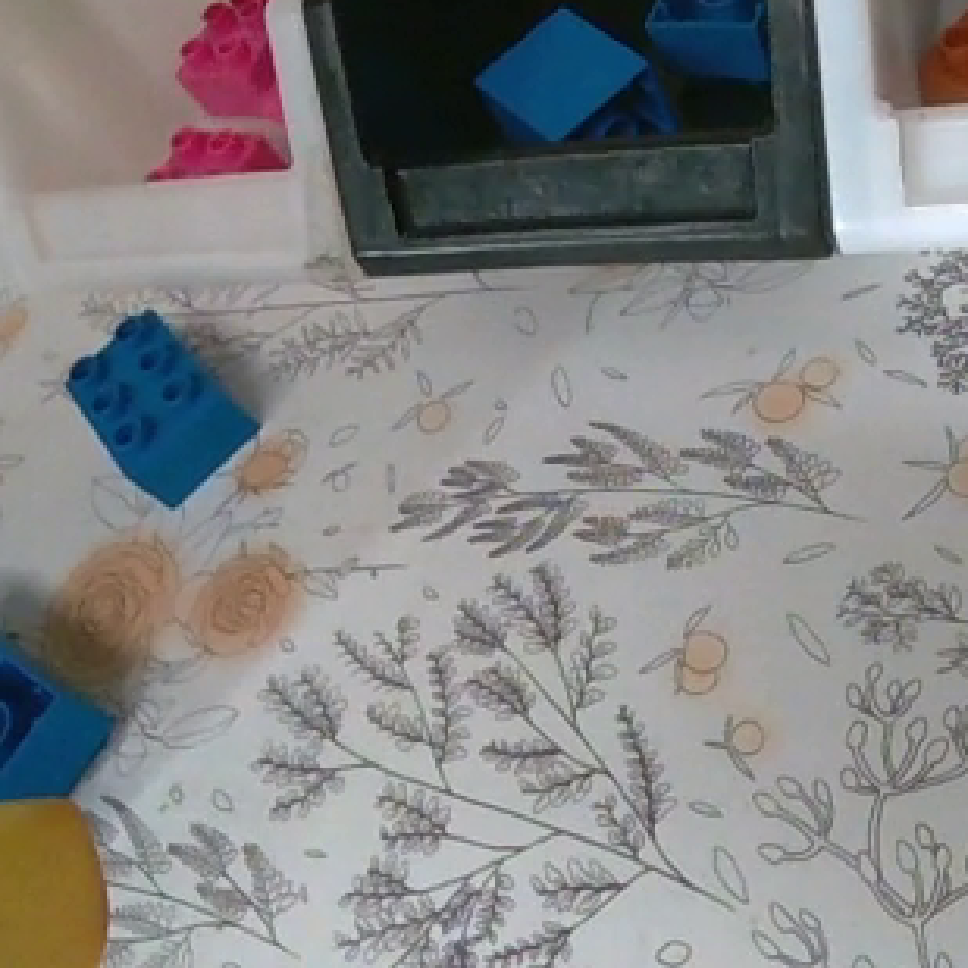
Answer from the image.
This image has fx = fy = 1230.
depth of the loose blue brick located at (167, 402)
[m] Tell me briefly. Its depth is about 0.314 m.
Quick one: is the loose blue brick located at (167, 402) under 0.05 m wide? Yep.
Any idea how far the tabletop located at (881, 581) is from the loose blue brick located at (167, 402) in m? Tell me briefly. Estimated: 0.186 m.
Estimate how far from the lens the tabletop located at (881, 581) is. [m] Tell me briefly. About 0.247 m from the camera.
